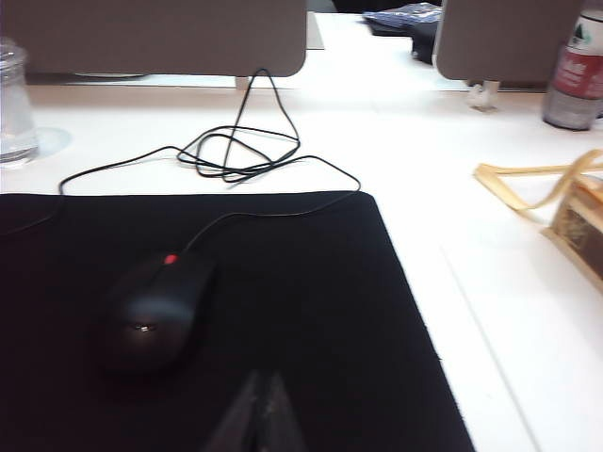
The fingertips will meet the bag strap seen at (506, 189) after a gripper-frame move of 0.203 m to the right, 0.115 m down and 0.331 m forward.
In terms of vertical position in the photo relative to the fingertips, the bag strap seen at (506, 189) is further up.
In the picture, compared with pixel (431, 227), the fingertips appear lower.
